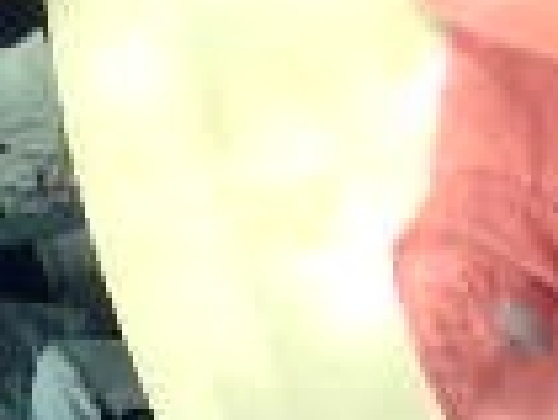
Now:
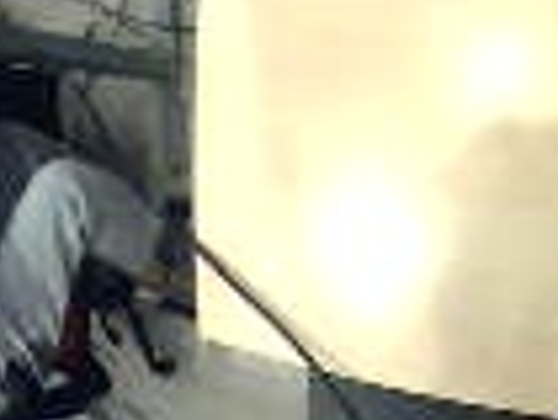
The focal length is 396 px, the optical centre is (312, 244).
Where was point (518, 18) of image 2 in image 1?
[352, 365]
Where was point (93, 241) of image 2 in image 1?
[104, 401]
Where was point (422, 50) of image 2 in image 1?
[290, 388]
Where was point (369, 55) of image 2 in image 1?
[255, 389]
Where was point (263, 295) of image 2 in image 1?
out of view
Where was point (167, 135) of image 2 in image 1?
hidden
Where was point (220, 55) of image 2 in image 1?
[153, 372]
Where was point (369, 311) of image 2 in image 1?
out of view
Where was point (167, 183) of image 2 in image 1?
hidden
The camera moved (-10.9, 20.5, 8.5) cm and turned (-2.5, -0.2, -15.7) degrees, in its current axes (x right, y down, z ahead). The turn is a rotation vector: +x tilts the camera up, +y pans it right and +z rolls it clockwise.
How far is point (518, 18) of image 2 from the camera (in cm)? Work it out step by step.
Same point in image 1: (352, 365)
Lens distortion: too large to triangulate
Depth ≈ 19.0 cm
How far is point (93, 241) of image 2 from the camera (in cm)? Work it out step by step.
Same point in image 1: (104, 401)
Lens distortion: too large to triangulate
Depth ≈ 79.6 cm
